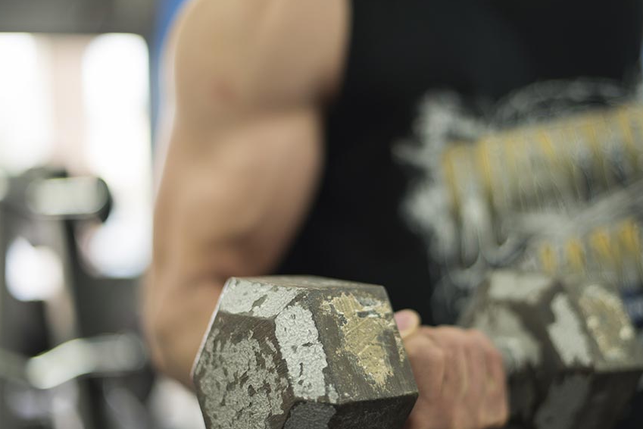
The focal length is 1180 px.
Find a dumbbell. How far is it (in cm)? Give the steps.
Position in the image: (359, 381)
Opposite edges: (199, 394), (642, 351)
Size in pixels = sqrt((642 - 199)^2 + (394 - 351)^2) = 445 px
Real size ≈ 31.0 cm
Depth = focal length * real size / size in pixels = 1180 * 31.0 / 445 = 82.2 cm
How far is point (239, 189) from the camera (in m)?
1.15
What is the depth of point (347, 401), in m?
0.78
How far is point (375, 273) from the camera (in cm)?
119.1
